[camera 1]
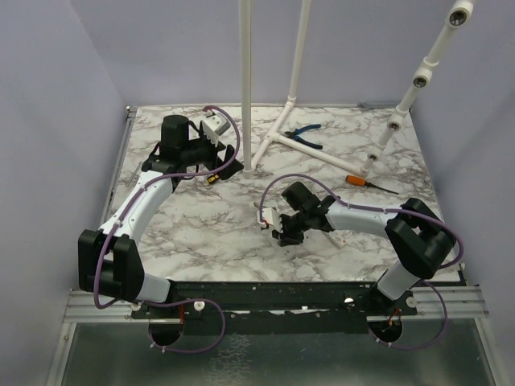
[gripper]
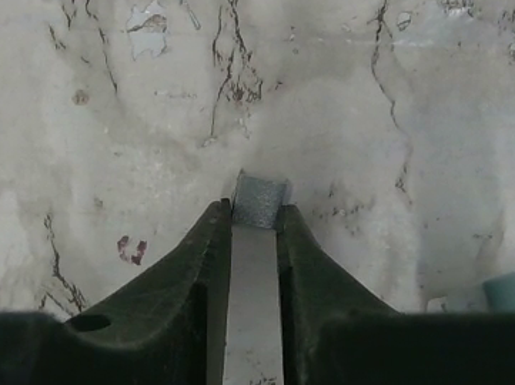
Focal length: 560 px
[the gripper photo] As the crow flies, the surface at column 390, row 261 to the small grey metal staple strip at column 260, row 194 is 4.0 cm.
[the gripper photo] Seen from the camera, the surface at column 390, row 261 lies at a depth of 15.5 cm.
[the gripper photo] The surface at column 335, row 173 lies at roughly 14.9 cm from the camera.
